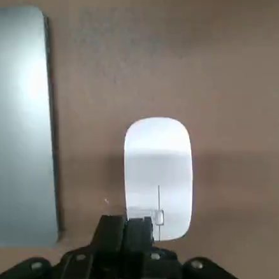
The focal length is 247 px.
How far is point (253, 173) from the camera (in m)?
0.23
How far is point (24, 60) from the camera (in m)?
0.21
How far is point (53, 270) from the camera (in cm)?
9.4
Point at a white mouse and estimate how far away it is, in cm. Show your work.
Position in the image: (158, 163)
Endpoints: (158, 117), (158, 240)
Size in the image = 240 - 117 = 123 px
Real size ≈ 11.0 cm
Depth = focal length * real size / size in the image = 247 * 11.0 / 123 = 22.1 cm
